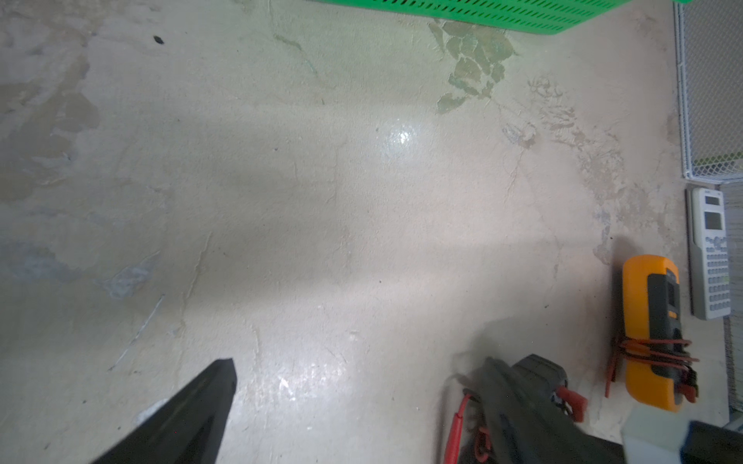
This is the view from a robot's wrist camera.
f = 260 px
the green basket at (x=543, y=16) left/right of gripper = Right.
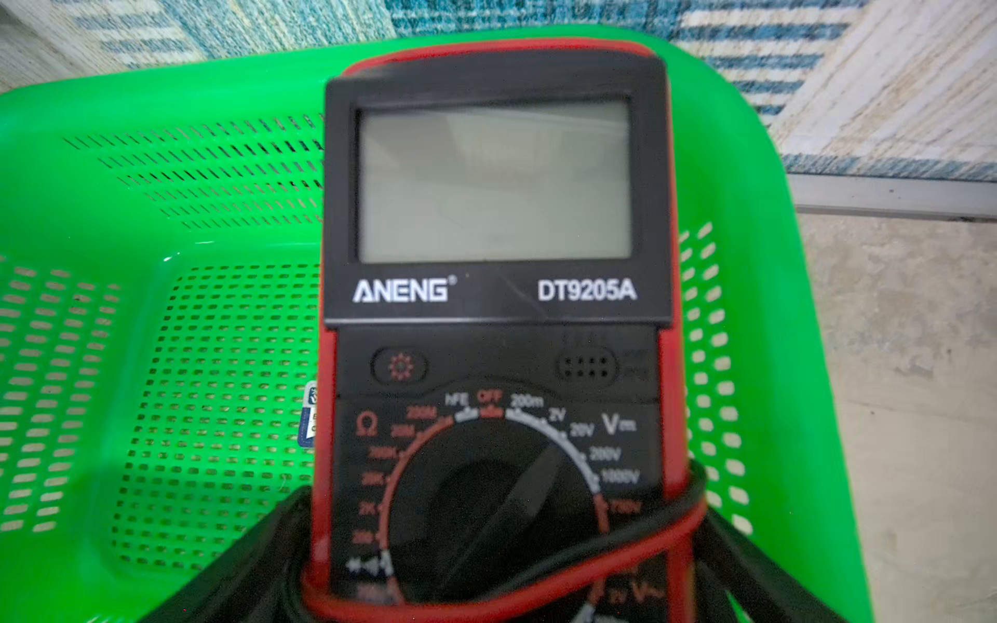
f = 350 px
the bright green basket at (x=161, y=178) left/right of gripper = Left.
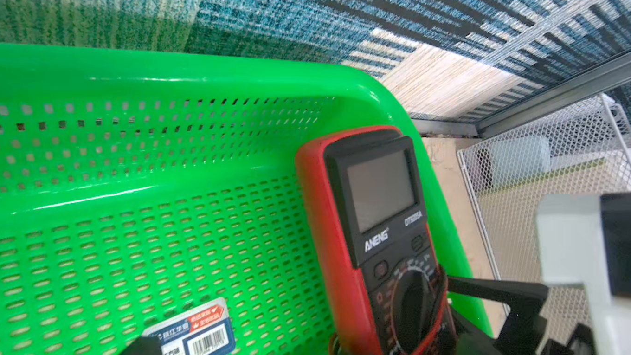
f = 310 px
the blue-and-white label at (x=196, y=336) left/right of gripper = Left.
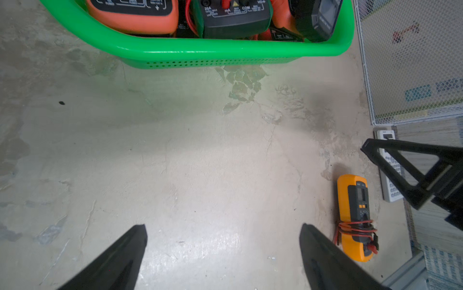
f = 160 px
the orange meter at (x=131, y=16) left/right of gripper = Left.
